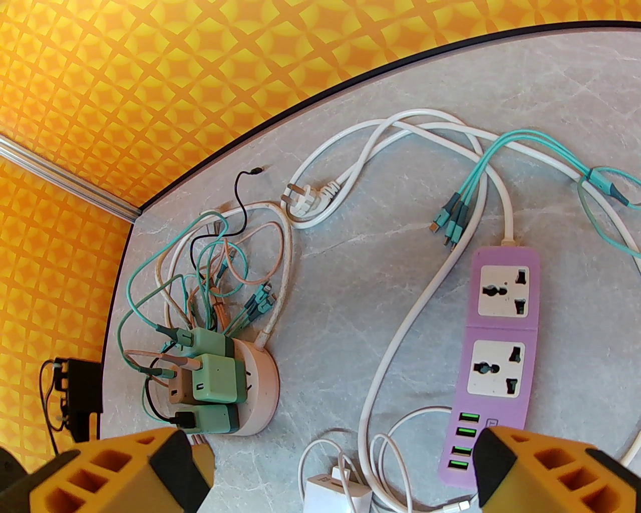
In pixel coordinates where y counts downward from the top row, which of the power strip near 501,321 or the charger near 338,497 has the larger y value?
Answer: the charger
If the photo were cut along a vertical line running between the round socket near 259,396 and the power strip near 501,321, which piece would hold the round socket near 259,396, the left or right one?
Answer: left
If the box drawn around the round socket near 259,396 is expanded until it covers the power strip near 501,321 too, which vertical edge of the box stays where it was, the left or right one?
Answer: left
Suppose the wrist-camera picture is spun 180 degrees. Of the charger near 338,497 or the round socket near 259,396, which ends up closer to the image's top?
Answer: the charger
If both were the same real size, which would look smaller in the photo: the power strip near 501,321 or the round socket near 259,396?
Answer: the round socket
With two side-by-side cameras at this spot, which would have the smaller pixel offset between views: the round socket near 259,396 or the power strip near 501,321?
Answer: the round socket
